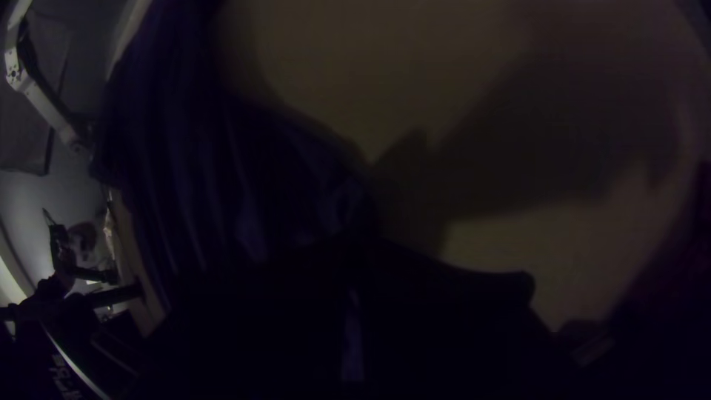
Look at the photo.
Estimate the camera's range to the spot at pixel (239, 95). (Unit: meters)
0.142 meters.

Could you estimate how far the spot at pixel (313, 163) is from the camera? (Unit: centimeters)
10.5 centimeters.

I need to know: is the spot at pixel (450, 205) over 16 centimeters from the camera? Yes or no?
No.

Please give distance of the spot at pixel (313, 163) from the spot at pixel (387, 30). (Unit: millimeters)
78 millimeters.

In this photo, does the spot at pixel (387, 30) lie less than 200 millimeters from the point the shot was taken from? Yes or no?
Yes.

